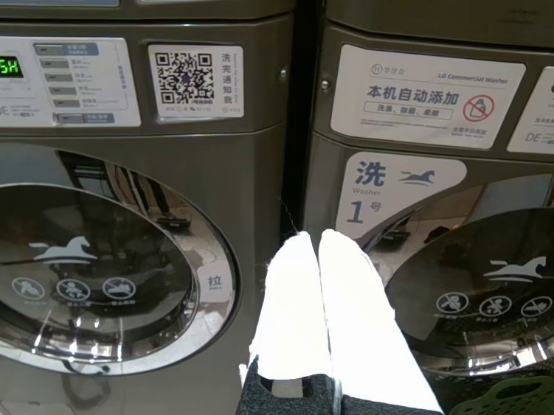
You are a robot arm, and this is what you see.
Quick one: in the image, is the label right of the washer or left of it?
right
Which direction in the image, down or up, should the washer be moved toward the label?
up
Is the label wider than a width of 6 cm? (Y/N)
Y
